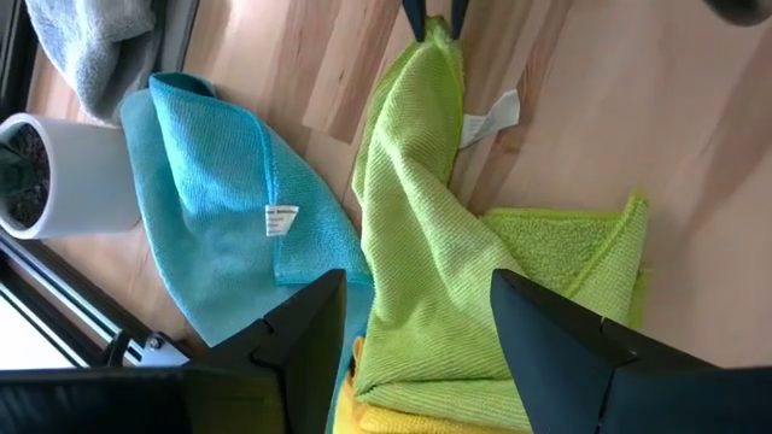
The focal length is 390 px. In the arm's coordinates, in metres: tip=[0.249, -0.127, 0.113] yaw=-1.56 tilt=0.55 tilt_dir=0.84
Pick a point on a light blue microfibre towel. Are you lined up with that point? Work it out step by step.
Light blue microfibre towel: at (229, 229)
Going straight down, the gripper lands at: (488, 260)
Error right in the picture ~ -0.171 m
Error up in the picture ~ 0.016 m
Picture right, in the arm's axes = (cos(yaw), sin(yaw)) = (cos(-1.56), sin(-1.56)) = (0.011, -1.000)
Picture up, in the arm's axes = (-sin(yaw), cos(yaw)) = (1.000, 0.011)
Move = error right * picture right + error up * picture up = -0.171 * (0.011, -1.000) + 0.016 * (1.000, 0.011) = (0.014, 0.171) m
Goal = tip + move = (0.249, -0.127) + (0.014, 0.171) = (0.263, 0.044) m
Distance to move = sqrt(0.014**2 + 0.171**2) = 0.172 m
Lined up (within 0.02 m)? 0.172 >= 0.02, so no
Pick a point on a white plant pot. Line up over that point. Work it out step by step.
White plant pot: at (56, 181)
Going straight down, the gripper lands at: (488, 260)
Error right in the picture ~ -0.284 m
Error up in the picture ~ 0.049 m
Picture right, in the arm's axes = (cos(yaw), sin(yaw)) = (cos(-1.56), sin(-1.56)) = (0.011, -1.000)
Picture up, in the arm's axes = (-sin(yaw), cos(yaw)) = (1.000, 0.011)
Move = error right * picture right + error up * picture up = -0.284 * (0.011, -1.000) + 0.049 * (1.000, 0.011) = (0.046, 0.285) m
Goal = tip + move = (0.249, -0.127) + (0.046, 0.285) = (0.295, 0.158) m
Distance to move = sqrt(0.046**2 + 0.285**2) = 0.289 m
Lined up before moving (within 0.02 m)? 0.289 >= 0.02, so no
